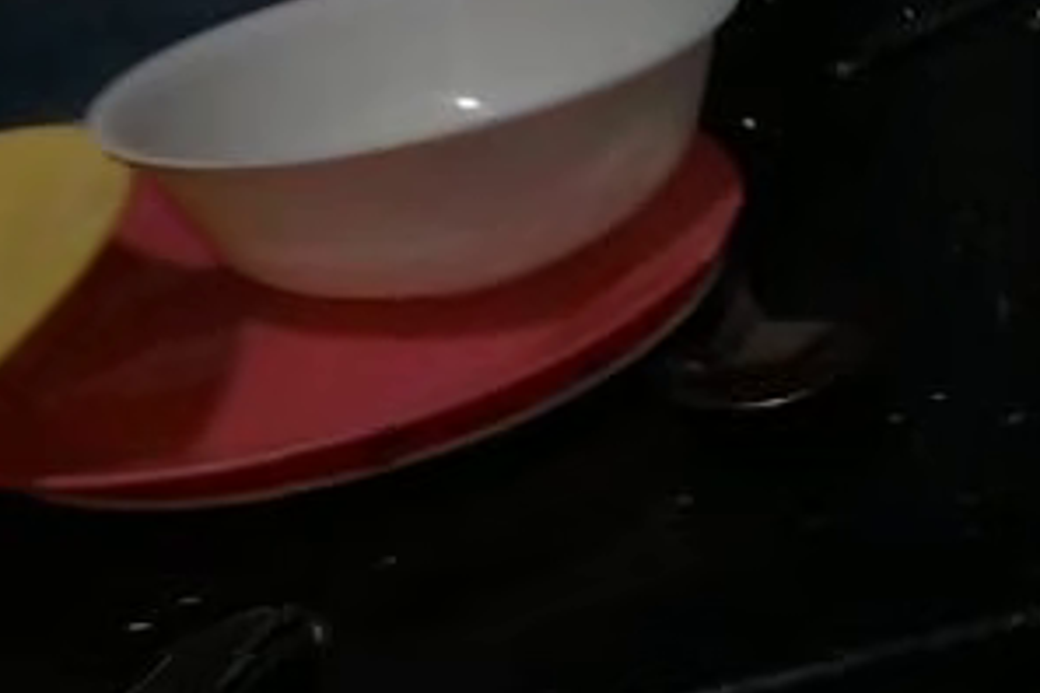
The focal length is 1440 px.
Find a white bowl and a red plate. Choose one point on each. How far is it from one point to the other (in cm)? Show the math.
White bowl: pixel (313, 166), depth ≈ 27.9 cm
Red plate: pixel (180, 383), depth ≈ 31.8 cm
Difference in the image plane ≈ 5.7 cm
Depth difference = 31.8 - 27.9 = 3.9 cm
Total distance = √(difference in the image plane² + depth difference²) = √(5.7² + 3.9²) = 6.9 cm
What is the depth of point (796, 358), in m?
0.275
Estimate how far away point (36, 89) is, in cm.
52.6
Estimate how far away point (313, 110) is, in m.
0.400
